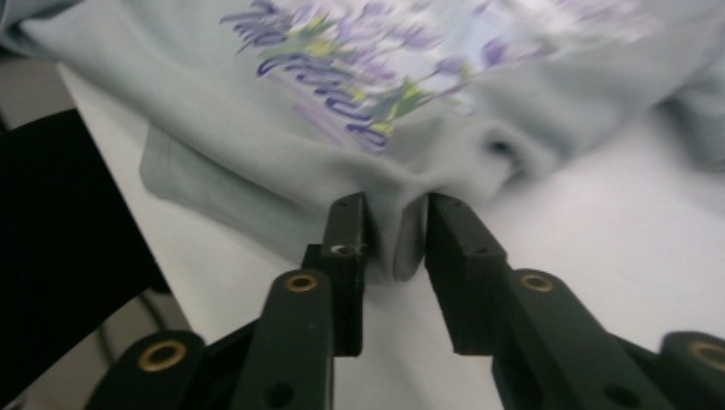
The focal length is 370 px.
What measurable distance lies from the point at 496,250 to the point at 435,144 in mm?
53

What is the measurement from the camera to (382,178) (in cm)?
11.2

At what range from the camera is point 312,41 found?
0.230 metres

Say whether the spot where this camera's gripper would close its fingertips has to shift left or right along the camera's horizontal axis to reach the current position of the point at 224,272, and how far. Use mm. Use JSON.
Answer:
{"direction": "left", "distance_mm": 61}

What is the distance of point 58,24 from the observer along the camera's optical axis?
0.741ft

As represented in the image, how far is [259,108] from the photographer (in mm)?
191

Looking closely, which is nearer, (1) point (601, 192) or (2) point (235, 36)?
(1) point (601, 192)

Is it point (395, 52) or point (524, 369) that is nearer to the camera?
point (524, 369)

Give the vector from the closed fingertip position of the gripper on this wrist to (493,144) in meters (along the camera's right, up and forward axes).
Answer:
(0.039, 0.028, 0.023)

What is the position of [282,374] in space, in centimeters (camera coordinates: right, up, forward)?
(-1.1, -2.4, 5.2)

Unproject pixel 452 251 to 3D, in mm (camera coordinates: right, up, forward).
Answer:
(20, -11, 84)

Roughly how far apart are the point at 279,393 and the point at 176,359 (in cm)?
1.9

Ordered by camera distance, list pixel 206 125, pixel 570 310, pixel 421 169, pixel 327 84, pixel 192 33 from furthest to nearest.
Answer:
pixel 192 33 → pixel 327 84 → pixel 206 125 → pixel 421 169 → pixel 570 310

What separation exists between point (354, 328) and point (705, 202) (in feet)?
0.512

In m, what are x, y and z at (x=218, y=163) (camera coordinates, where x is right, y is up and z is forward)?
(-0.067, 0.019, 0.172)

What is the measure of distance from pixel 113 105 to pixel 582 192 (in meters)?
0.238

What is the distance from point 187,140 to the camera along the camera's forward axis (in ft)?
0.580

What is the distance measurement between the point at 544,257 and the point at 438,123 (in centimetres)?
6.4

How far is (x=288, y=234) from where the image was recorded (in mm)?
138

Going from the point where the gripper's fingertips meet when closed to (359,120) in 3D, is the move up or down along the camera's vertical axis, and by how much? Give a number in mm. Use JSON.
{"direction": "up", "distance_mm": 48}

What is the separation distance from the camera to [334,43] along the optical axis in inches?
9.01

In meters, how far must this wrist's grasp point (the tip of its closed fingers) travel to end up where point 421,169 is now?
0.019

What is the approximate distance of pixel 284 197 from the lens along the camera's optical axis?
15.1 cm

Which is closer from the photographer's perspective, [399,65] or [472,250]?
[472,250]

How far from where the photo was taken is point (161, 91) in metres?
0.192

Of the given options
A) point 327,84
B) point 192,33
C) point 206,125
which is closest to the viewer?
point 206,125

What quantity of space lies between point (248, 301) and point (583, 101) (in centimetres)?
15.9
